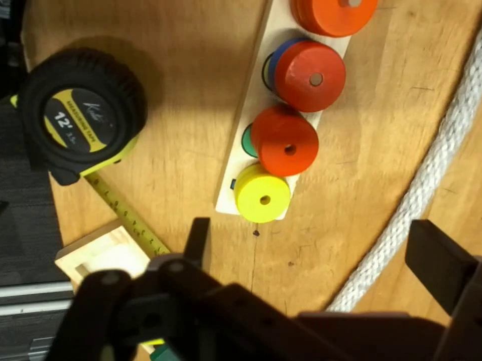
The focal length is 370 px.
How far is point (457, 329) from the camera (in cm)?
8.1
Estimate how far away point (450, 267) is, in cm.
12.9
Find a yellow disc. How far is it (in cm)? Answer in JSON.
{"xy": [261, 189], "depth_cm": 24.1}
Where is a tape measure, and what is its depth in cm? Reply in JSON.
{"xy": [80, 99], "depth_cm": 18.7}
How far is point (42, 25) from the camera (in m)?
0.20
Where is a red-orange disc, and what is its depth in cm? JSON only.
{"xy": [332, 18], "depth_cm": 19.0}
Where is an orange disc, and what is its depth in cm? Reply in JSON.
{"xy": [310, 68], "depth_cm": 20.0}
